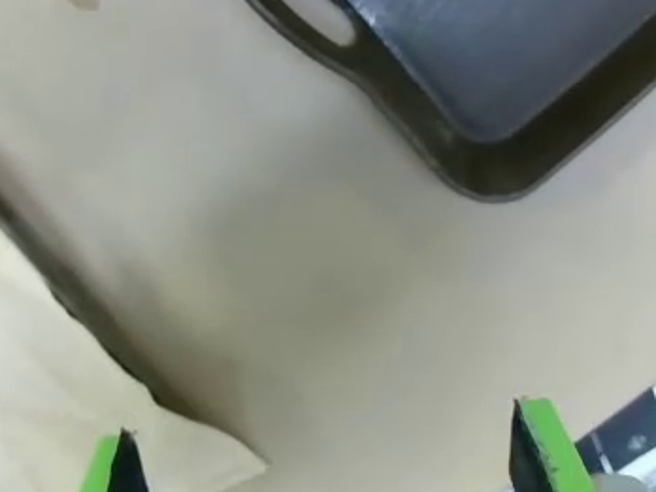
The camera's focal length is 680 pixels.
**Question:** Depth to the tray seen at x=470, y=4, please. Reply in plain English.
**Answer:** The camera depth at the tray seen at x=470, y=4 is 30.6 cm.

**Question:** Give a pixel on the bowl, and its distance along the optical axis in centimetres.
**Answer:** I don't see the bowl anywhere in the frame.

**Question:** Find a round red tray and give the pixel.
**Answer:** No round red tray in view, so I can't say.

